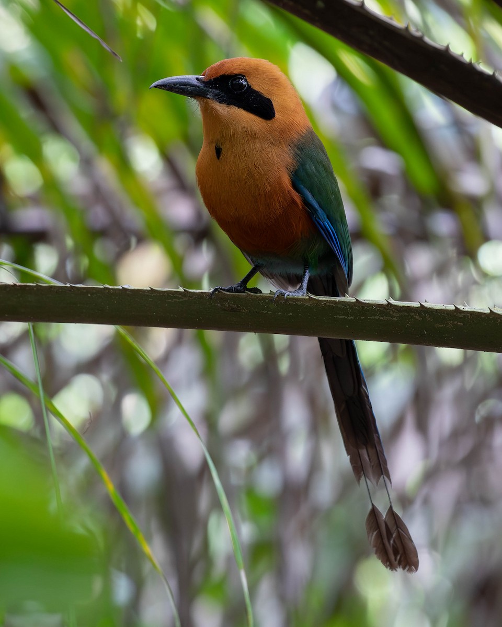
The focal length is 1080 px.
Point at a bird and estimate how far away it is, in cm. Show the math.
Position in the image: (289, 237)
Edge pixels: (225, 60), (410, 568)
Size in the image = √((410 − 225)² + (568 − 60)²) = 541 px
Real size ≈ 42.0 cm
Depth = focal length × real size ÷ size in the image = 1080 × 42.0 ÷ 541 = 83.8 cm
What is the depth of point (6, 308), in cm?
57.6
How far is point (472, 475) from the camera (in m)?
0.92
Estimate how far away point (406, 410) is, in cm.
97.2
